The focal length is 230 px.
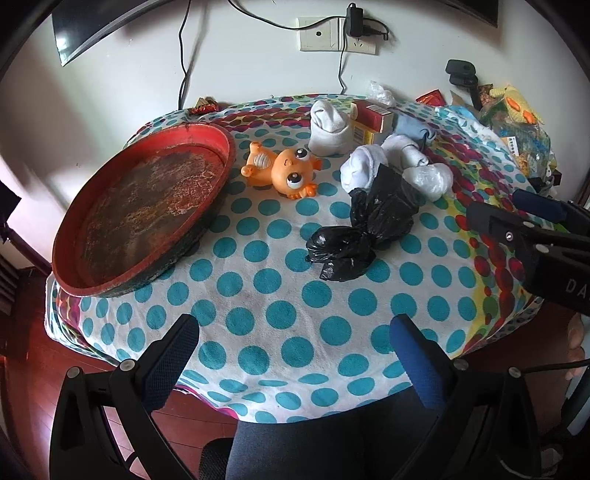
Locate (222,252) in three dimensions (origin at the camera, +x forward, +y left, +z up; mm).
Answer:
(214, 70, -1)

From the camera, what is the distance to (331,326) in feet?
0.556

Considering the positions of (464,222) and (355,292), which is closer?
(355,292)

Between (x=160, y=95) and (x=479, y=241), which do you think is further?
(x=160, y=95)

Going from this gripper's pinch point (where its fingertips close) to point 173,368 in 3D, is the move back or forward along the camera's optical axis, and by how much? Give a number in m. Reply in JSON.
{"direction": "back", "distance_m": 0.053}

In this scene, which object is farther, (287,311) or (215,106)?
(215,106)

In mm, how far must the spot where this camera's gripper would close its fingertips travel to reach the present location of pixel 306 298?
54

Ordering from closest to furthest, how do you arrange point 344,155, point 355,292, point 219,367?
point 219,367 < point 355,292 < point 344,155

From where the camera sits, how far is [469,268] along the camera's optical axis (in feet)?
0.605

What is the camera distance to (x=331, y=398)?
168 mm

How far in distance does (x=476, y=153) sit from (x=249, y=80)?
1.628 ft

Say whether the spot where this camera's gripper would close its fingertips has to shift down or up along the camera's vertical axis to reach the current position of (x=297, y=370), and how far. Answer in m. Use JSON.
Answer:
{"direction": "down", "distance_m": 0.055}

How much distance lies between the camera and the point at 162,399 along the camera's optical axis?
0.210ft

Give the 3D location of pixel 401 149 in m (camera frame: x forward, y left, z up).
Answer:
(0.236, -0.132, 0.125)

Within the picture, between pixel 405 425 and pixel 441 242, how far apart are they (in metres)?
0.218

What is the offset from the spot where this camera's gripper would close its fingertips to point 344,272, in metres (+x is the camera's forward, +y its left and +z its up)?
(0.034, -0.037, 0.019)

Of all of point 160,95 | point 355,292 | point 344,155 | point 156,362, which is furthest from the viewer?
point 160,95

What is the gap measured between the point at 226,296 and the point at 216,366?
0.061 meters

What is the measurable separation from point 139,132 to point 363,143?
1.555 feet

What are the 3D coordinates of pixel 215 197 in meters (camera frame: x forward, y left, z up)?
(0.203, 0.075, 0.051)

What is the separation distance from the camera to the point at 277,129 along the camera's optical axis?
34.0cm

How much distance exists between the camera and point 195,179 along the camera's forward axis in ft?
0.921

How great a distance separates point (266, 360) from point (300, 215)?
0.144 metres

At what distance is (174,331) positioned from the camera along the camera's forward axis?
86mm

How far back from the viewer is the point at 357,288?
18.5 cm

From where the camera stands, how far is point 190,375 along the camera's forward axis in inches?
6.27

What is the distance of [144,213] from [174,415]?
0.740 m
